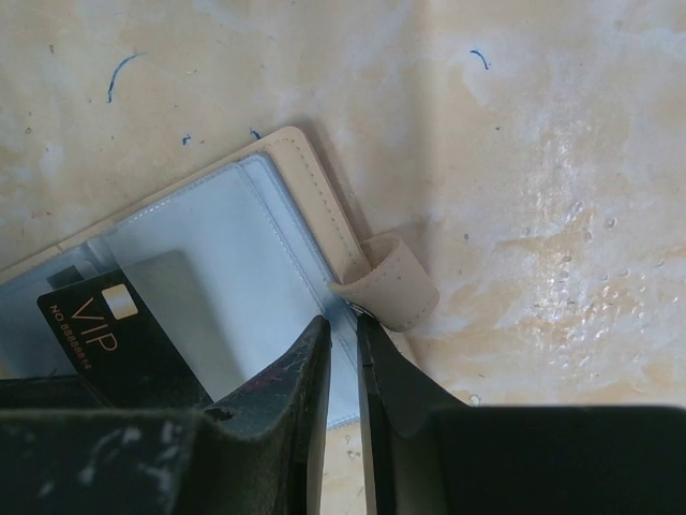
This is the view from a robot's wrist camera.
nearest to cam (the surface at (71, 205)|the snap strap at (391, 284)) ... the snap strap at (391, 284)
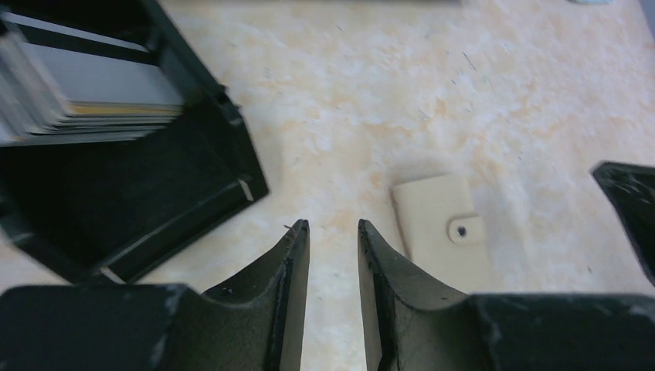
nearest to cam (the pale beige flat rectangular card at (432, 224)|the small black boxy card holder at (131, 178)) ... the small black boxy card holder
